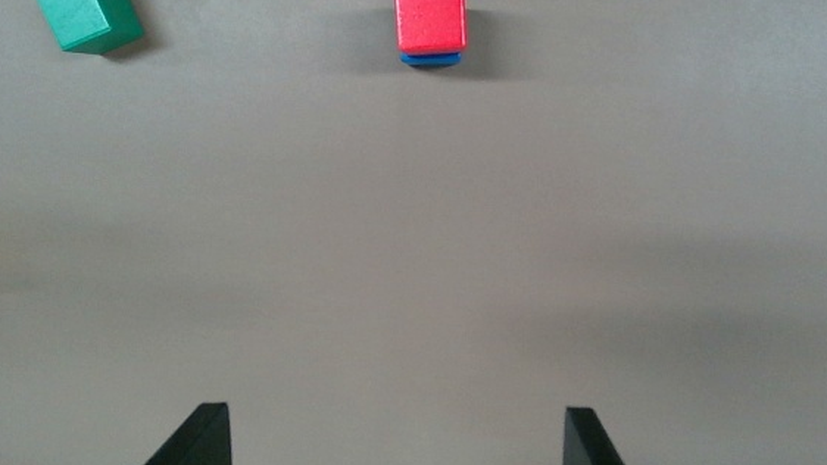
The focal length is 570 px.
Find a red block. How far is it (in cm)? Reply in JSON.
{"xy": [428, 5], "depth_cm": 40.6}
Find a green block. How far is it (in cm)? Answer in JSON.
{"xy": [89, 12], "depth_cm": 45.6}
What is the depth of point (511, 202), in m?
0.525
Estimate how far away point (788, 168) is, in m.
0.509
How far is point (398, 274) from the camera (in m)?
0.544
